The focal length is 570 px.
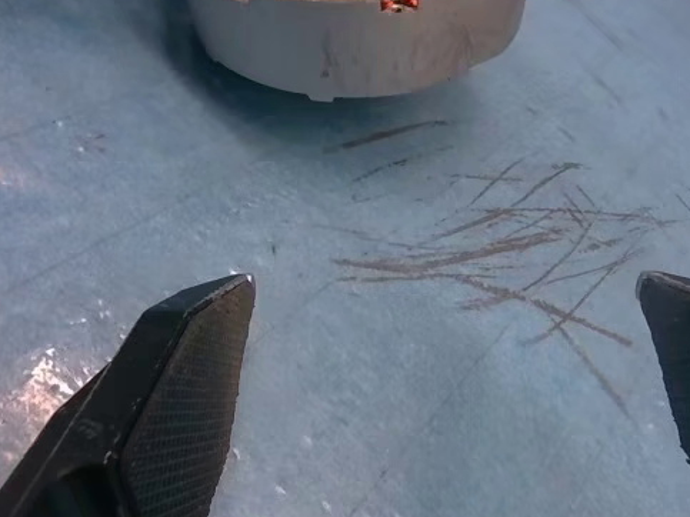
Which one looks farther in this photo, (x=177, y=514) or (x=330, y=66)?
(x=330, y=66)

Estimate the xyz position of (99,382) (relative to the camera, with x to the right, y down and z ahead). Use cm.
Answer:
(-2.9, 1.5, 6.9)

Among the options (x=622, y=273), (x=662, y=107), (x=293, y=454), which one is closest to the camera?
(x=293, y=454)

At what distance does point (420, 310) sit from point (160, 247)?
0.201 ft

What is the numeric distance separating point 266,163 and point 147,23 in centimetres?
5.6

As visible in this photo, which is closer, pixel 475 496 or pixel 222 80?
pixel 475 496

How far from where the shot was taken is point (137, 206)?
0.13 metres

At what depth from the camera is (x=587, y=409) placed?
13.7 cm

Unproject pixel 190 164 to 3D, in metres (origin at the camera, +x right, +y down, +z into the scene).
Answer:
(-0.037, -0.023, 0.138)

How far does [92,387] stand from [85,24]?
0.391 feet

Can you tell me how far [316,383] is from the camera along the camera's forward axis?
11.9 centimetres

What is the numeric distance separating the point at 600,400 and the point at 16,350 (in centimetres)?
13.0

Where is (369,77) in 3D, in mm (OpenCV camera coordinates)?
(6, -45, 139)

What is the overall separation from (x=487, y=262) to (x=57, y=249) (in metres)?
0.10

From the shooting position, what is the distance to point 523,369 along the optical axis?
0.14 metres

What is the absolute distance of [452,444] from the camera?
0.12 meters

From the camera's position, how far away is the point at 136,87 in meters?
0.14

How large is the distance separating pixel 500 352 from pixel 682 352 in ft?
0.18

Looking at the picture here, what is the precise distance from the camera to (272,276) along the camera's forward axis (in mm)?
129

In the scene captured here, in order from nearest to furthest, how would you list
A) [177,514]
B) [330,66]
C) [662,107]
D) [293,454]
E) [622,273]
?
[177,514] < [293,454] < [330,66] < [622,273] < [662,107]

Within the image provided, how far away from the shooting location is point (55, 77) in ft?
0.46

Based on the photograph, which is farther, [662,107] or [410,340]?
[662,107]

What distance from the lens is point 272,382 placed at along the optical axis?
117 millimetres
